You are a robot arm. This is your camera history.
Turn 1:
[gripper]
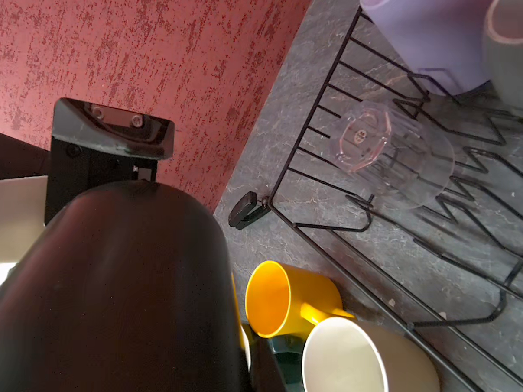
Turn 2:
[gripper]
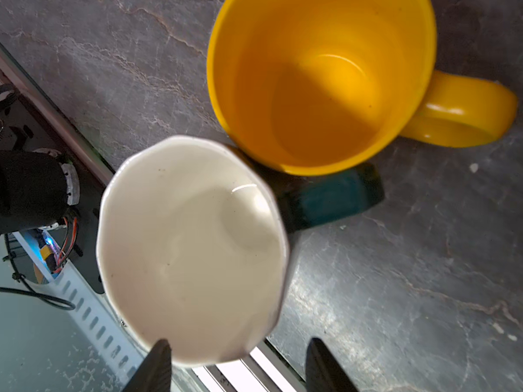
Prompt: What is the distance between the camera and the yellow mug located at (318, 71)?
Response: It's 19.2 centimetres away.

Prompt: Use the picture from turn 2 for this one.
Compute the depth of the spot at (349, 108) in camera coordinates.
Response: The spot at (349, 108) sits about 19.3 centimetres away.

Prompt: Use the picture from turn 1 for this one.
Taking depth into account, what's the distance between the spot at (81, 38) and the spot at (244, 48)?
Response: The distance is about 34.5 centimetres.

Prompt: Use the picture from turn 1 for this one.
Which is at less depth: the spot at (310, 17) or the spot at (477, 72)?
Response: Looks like the spot at (477, 72).

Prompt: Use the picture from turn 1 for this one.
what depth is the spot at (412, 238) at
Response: Somewhere near 33.5 centimetres.

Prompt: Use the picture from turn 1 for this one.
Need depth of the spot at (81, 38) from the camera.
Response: 52.9 centimetres from the camera.

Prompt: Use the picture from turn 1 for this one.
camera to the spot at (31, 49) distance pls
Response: Depth: 50.0 centimetres.

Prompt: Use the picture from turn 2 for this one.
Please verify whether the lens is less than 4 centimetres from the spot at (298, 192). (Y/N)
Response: N

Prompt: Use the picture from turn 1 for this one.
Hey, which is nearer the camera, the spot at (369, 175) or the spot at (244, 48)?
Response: The closer one is the spot at (369, 175).

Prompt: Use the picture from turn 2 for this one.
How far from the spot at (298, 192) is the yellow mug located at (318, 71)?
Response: I'd say 11.2 centimetres.

